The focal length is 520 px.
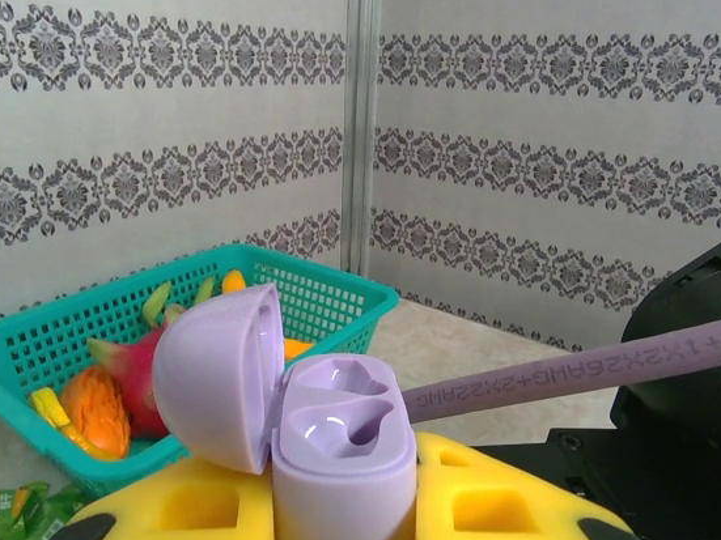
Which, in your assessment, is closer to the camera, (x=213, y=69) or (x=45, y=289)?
(x=45, y=289)

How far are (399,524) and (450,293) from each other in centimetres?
78.1

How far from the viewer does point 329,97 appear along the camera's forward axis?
0.781 meters

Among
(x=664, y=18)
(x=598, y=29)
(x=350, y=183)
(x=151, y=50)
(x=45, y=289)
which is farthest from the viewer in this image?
(x=350, y=183)

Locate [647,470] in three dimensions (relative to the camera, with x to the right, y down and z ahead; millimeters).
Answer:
(86, 60, 155)

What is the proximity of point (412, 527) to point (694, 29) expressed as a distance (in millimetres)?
674

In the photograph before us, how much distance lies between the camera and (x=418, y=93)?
769mm

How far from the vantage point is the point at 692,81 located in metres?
0.577

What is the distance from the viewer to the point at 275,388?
0.280 feet

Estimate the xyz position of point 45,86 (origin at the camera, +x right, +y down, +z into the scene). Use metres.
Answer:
(-0.288, -0.167, 0.457)

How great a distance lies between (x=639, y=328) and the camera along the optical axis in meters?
0.158

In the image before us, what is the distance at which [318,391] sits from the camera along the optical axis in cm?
8.5

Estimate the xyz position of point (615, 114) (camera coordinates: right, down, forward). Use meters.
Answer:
(0.307, -0.188, 0.628)

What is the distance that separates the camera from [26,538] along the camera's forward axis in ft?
1.162

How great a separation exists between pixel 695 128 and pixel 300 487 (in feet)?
2.218

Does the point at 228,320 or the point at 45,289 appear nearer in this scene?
the point at 228,320

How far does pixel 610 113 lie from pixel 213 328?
679 mm

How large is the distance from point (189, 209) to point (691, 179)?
0.592m

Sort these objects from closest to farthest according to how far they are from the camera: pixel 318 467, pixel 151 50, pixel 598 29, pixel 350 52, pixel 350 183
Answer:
pixel 318 467, pixel 151 50, pixel 598 29, pixel 350 52, pixel 350 183

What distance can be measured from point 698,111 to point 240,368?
675mm

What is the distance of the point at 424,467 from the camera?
7.5cm

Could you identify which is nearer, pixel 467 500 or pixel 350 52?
pixel 467 500

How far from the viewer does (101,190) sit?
524mm
